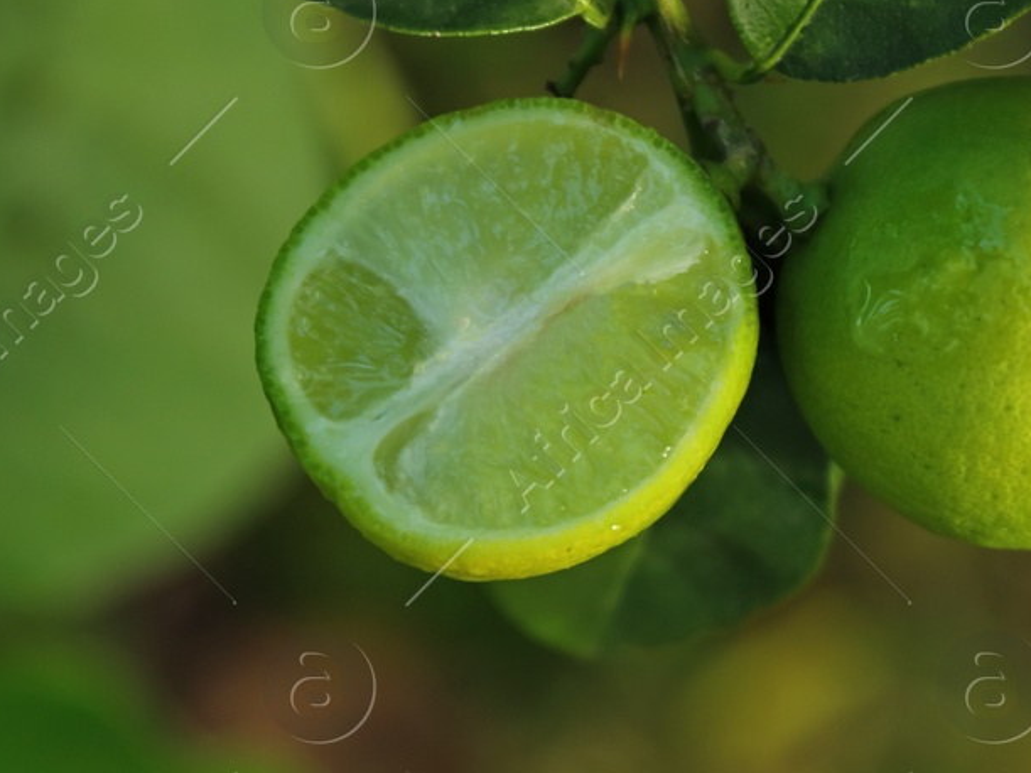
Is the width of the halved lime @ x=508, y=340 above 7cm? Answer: No
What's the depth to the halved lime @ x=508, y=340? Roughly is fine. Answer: 21cm
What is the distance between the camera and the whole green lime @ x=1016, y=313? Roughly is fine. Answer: 20cm
